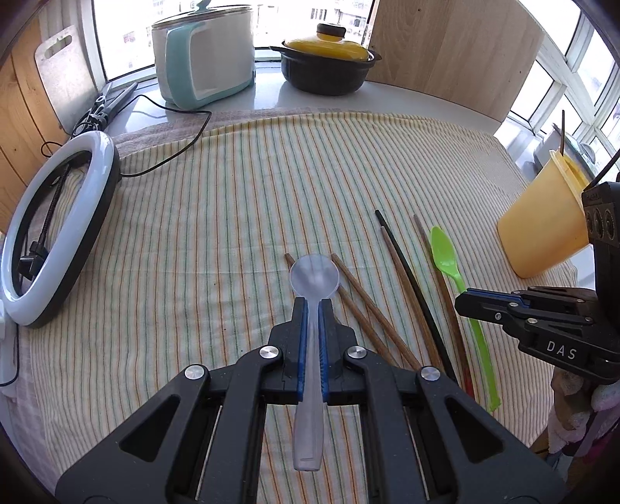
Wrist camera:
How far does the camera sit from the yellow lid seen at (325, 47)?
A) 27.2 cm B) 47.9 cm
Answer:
A
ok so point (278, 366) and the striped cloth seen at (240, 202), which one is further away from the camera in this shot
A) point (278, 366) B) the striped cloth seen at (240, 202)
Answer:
B
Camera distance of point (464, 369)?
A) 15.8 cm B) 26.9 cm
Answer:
A
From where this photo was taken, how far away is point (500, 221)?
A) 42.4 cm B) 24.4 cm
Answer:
B
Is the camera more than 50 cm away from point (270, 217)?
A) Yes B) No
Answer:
B
